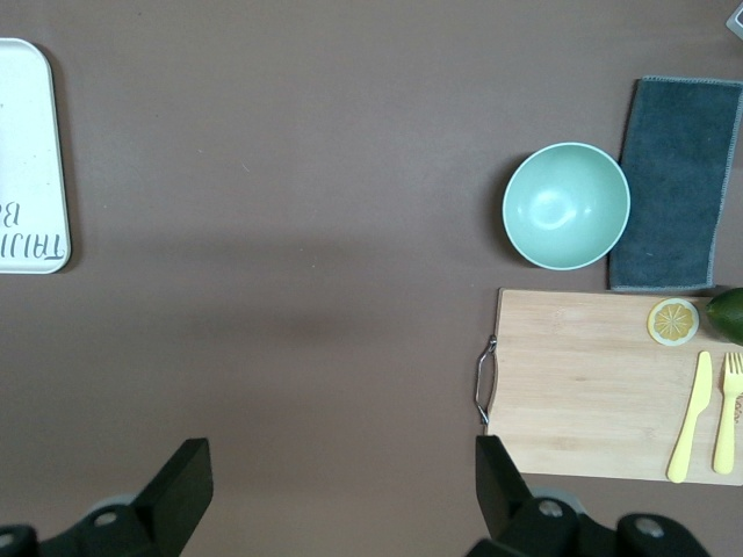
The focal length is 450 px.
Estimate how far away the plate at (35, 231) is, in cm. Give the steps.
Real size ≈ 26.0 cm
Edge pixels: (35, 46), (35, 273)
Apparent size = 273 - 46 = 227 px
Depth = focal length * real size / apparent size = 450 * 26.0 / 227 = 51.5 cm
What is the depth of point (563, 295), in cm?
52.8
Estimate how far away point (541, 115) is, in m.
0.504
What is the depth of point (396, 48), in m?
0.496
